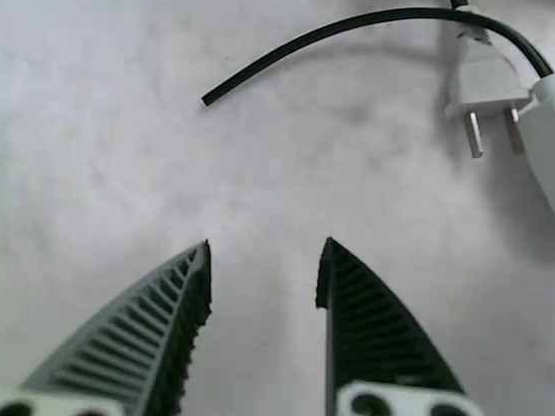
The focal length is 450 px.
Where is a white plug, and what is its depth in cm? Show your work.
Location: (483, 86)
Edge pixels: (445, 109), (512, 65)
Apparent size = sqrt((512 - 445)**2 + (109 - 65)**2) = 80 px
Physical size ~ 2.5 cm
Depth = focal length * physical size / apparent size = 450 * 2.5 / 80 = 14.1 cm
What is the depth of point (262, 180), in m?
0.156
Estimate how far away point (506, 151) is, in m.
0.144
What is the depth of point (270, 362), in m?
0.141
